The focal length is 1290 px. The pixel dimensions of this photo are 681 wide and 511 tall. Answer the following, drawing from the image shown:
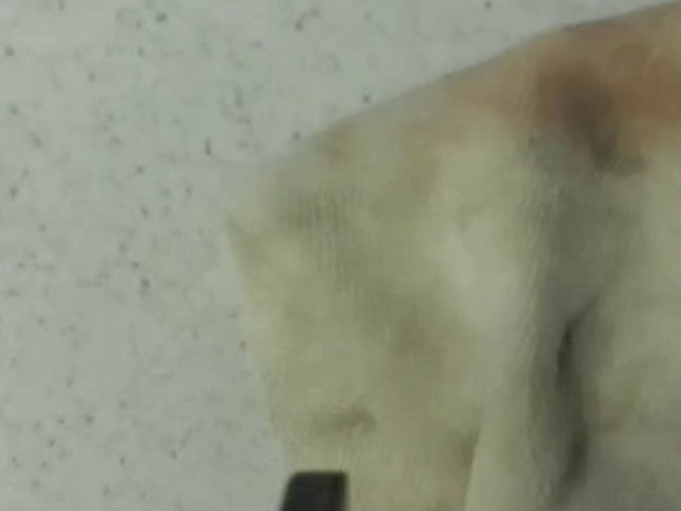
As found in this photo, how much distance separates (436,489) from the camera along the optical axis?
319 mm

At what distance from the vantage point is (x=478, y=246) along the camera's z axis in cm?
29.6

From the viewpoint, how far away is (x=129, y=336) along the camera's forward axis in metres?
0.33

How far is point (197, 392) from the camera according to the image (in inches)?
12.81

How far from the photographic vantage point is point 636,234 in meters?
0.29

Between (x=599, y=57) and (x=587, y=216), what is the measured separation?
3.6cm

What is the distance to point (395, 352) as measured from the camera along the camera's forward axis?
307 mm

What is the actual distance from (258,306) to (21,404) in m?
0.07

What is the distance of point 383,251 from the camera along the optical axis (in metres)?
0.30

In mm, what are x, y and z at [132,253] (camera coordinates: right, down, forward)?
(-50, 0, 321)

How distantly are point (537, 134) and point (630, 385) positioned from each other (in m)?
0.07

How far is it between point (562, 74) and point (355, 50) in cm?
4.8

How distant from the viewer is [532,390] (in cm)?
30.7

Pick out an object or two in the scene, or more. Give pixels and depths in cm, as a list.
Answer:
- towel (664, 294): 29.8 cm

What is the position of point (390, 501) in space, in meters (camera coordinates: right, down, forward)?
(0.013, 0.062, 0.321)
